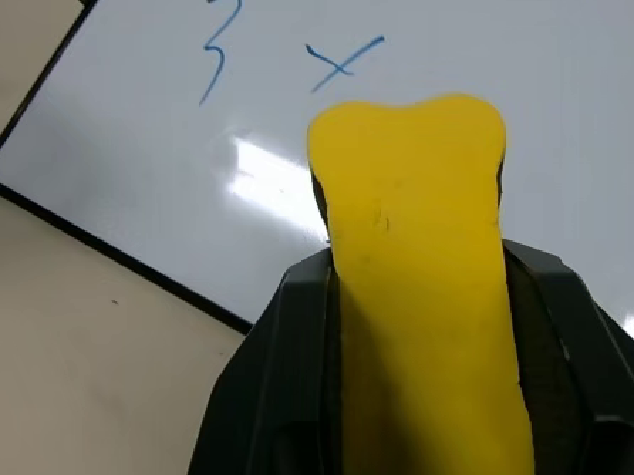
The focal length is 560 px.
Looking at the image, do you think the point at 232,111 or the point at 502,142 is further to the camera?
the point at 232,111

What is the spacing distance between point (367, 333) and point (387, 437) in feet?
0.05

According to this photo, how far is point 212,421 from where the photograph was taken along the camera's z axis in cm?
6.5

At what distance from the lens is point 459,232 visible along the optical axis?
3.44 inches

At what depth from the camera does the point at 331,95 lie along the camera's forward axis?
0.737 ft

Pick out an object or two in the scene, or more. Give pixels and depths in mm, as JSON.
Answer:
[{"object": "yellow eraser", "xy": [412, 188], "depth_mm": 91}, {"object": "cross", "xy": [344, 59], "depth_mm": 227}]

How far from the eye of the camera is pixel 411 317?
3.29 inches

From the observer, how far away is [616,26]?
7.91 inches

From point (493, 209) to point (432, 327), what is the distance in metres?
0.02

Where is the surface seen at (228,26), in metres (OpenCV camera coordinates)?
(-0.039, -0.094, 0.248)

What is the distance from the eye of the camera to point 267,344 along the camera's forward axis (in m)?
0.07

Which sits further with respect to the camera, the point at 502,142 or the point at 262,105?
the point at 262,105

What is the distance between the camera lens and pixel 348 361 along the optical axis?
8.4cm

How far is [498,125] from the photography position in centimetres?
9.5

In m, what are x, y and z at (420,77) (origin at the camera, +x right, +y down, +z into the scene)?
(0.041, -0.063, 0.216)

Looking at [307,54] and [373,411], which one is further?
[307,54]

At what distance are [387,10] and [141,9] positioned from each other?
119 millimetres

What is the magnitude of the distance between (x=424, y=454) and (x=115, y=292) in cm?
22.1
